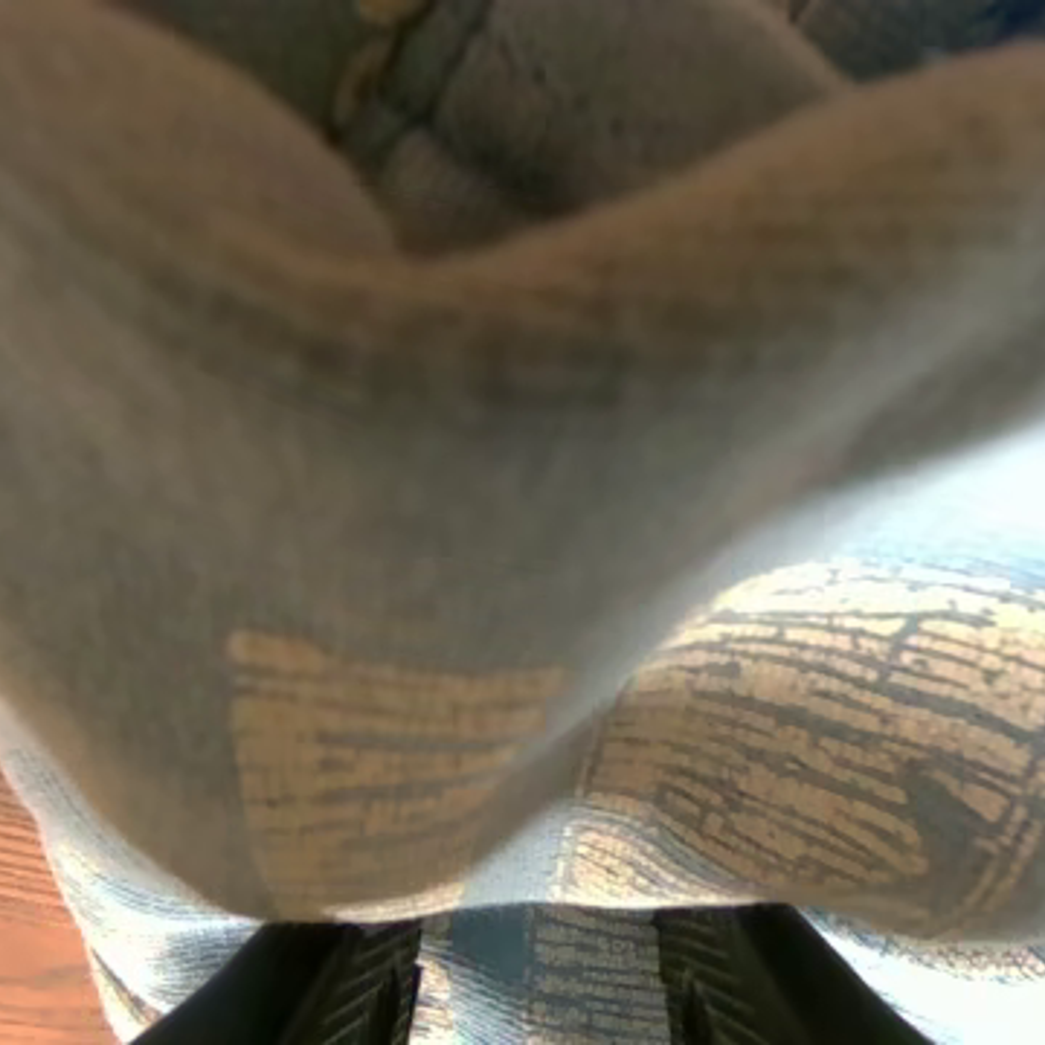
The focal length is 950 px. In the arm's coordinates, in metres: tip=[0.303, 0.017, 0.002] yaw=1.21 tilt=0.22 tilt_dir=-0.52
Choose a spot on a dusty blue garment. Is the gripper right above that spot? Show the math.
Dusty blue garment: pixel (645, 454)
Going straight down, the gripper lands at: (539, 859)
Offset right in the image ≈ 0.007 m
Offset up in the image ≈ 0.046 m
Image right, in the arm's axes = (cos(yaw), sin(yaw)) = (cos(1.21), sin(1.21)) = (0.353, 0.936)
Image up, in the arm's axes = (-sin(yaw), cos(yaw)) = (-0.936, 0.353)
Move = offset right × image right + offset up × image up = 0.007 × (0.353, 0.936) + 0.046 × (-0.936, 0.353) = (-0.041, 0.023) m
New position = tip + move = (0.303, 0.017) + (-0.041, 0.023) = (0.262, 0.040) m
Length of the move = √((-0.041)² + 0.023²) = 0.047 m
Lined up (within 0.02 m)? 0.047 ≥ 0.02, so no
